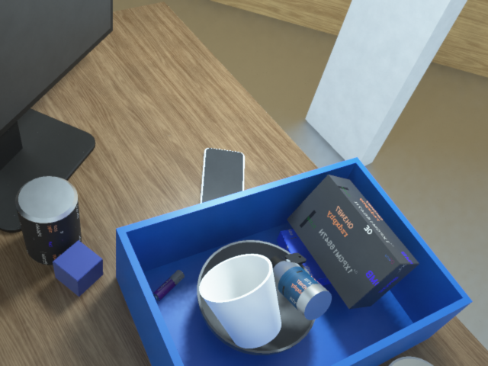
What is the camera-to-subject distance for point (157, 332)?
555mm

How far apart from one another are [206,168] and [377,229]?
0.311m

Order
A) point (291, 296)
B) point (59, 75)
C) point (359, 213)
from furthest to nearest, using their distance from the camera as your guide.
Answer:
point (59, 75), point (359, 213), point (291, 296)

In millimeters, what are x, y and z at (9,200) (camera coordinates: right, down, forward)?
(-341, 26, 736)

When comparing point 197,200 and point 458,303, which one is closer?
point 458,303

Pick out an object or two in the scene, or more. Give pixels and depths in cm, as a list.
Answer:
- cup (248, 310): 56.8 cm
- can (48, 217): 61.6 cm

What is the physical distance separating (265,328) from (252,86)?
6.333 feet

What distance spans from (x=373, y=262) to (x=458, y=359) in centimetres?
21.6

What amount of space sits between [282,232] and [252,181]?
0.128 m

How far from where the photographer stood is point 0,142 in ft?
2.417

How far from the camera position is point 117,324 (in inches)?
26.06

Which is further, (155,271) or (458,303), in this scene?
(155,271)

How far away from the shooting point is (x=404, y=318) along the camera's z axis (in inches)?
29.49

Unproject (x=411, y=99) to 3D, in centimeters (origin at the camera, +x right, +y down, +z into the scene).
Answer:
(86.1, -43.0, 260.0)

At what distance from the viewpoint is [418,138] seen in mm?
2413

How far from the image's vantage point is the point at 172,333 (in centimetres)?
66.6

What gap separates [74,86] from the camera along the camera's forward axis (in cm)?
92.5

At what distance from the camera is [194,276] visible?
0.725m
